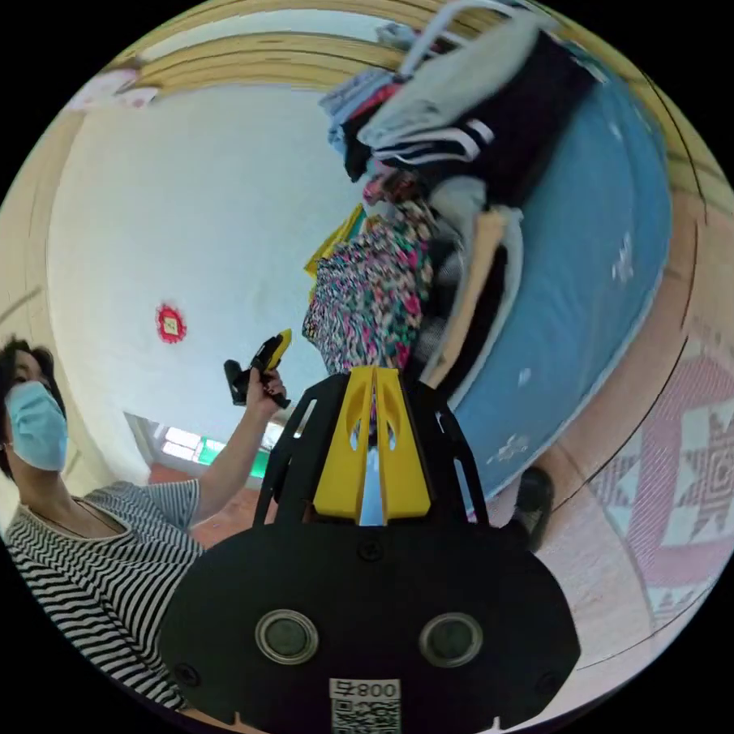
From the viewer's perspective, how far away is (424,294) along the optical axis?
0.811 feet

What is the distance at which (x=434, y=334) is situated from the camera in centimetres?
26.5

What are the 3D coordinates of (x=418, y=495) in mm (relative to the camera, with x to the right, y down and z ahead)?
(15, 39, 61)

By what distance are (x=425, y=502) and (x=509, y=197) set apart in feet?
1.097

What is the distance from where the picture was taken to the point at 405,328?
259 millimetres

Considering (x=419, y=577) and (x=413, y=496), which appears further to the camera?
(x=413, y=496)

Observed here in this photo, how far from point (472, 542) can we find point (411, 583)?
0.060 feet

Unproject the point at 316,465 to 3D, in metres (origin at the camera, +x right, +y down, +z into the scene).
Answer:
(-0.017, 0.032, 0.069)

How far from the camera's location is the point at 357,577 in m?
0.038

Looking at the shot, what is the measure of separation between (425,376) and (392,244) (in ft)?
0.576

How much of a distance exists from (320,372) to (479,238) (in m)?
1.356

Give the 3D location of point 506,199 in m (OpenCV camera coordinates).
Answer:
(0.172, -0.212, 0.211)

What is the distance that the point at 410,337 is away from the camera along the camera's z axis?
259 millimetres

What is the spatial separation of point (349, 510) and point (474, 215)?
28.3 centimetres

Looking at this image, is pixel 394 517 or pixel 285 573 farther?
pixel 394 517

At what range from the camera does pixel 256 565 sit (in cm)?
3.8

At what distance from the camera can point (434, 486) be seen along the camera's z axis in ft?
0.208

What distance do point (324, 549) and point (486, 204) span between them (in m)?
0.319

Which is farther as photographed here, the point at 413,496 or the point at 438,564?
the point at 413,496

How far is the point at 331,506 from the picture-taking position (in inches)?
2.32

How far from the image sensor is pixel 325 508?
0.058m
